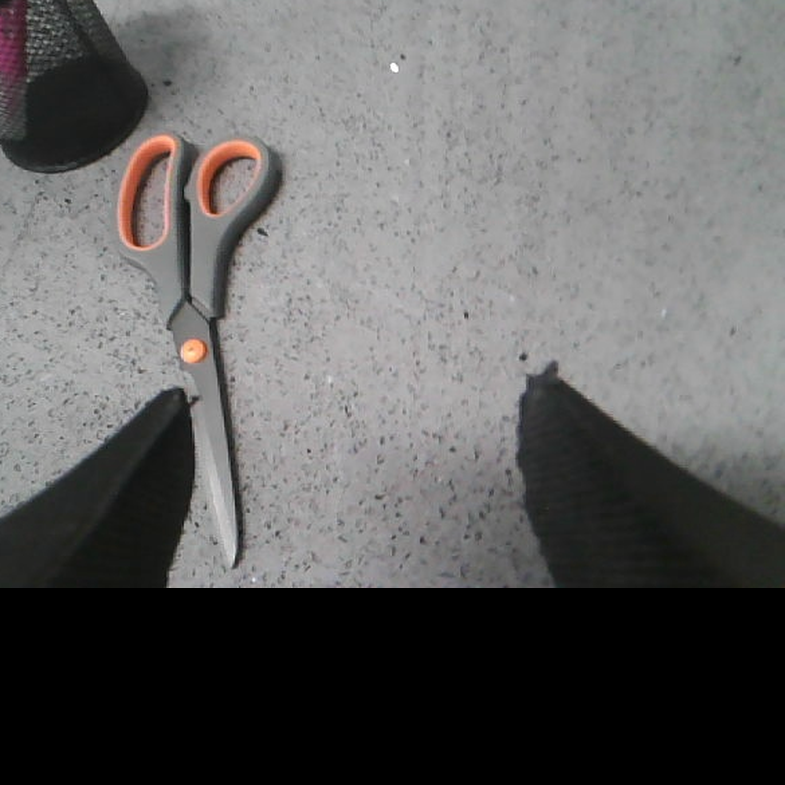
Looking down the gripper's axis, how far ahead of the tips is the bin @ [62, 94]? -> 22.9 centimeters
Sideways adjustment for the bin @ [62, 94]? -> 14.1 centimeters to the left
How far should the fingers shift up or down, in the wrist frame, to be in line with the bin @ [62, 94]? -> 3.0 centimeters up
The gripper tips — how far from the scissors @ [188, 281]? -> 18.2 centimeters
